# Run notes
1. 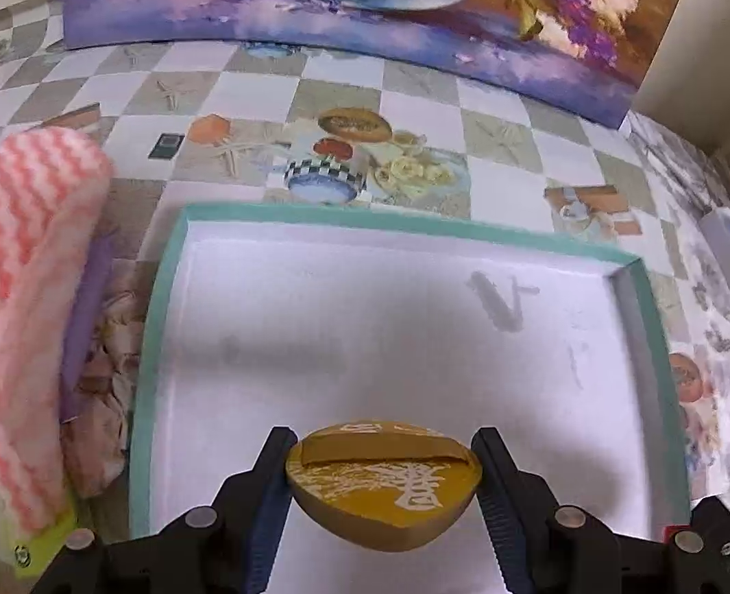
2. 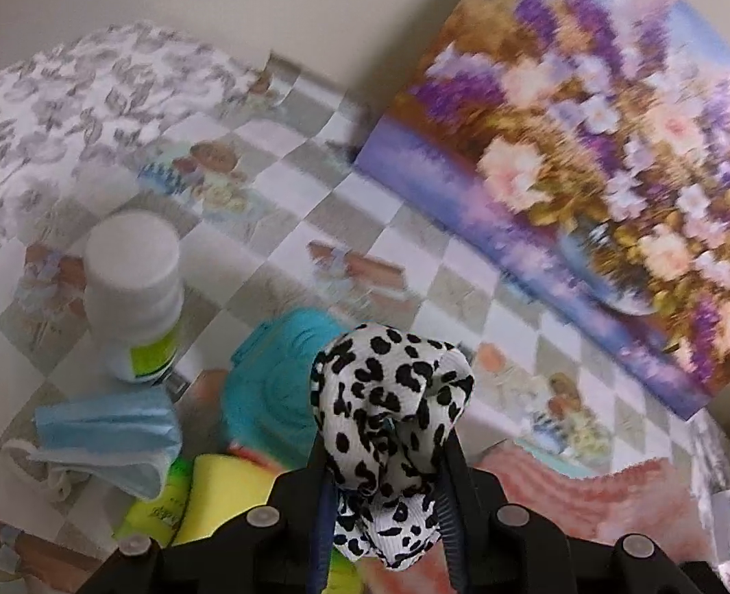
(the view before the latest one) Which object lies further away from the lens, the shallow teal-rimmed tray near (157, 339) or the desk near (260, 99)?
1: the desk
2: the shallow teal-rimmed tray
1
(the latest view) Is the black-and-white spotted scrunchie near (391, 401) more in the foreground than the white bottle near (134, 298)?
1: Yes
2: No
1
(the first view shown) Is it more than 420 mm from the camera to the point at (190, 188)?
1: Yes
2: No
2
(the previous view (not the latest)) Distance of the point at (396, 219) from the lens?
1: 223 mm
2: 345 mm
1
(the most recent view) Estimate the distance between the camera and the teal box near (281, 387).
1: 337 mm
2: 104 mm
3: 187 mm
3
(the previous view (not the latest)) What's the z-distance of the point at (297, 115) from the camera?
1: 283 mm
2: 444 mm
1
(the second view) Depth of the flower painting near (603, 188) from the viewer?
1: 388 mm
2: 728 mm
1
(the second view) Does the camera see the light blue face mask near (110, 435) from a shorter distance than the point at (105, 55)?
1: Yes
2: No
1
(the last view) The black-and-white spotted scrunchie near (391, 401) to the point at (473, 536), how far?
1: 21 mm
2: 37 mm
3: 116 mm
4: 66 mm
2
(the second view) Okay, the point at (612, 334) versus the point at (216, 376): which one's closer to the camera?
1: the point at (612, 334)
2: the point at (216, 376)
2
